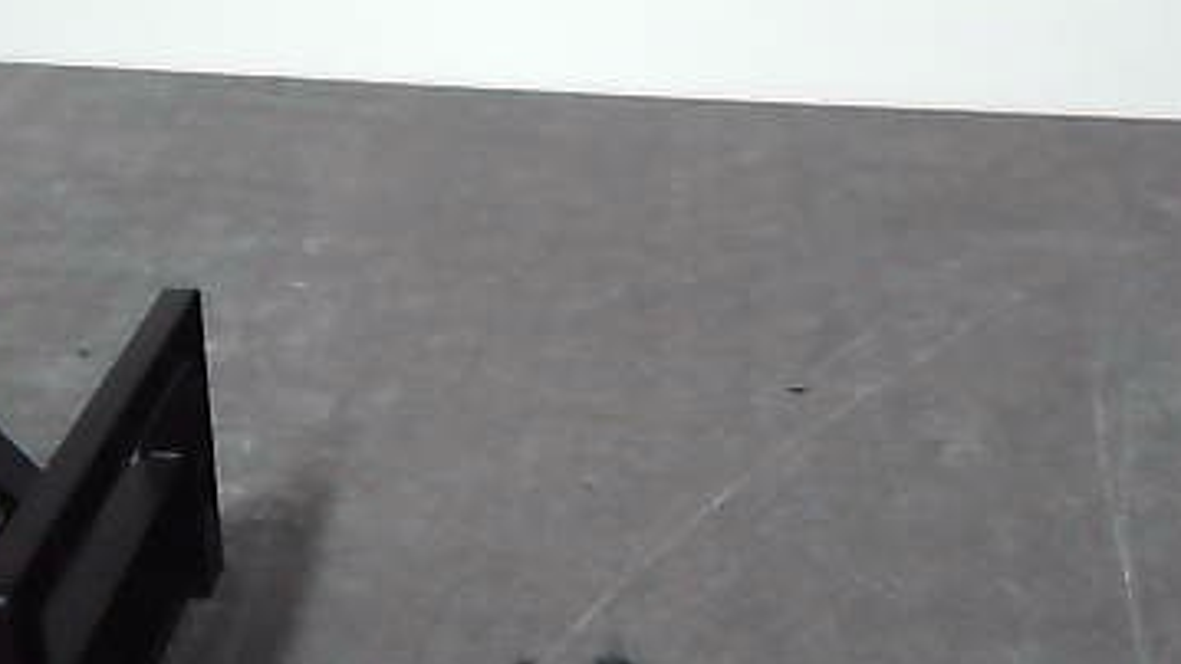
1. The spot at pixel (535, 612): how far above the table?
0.0 centimetres.
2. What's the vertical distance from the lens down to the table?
22.6 centimetres.
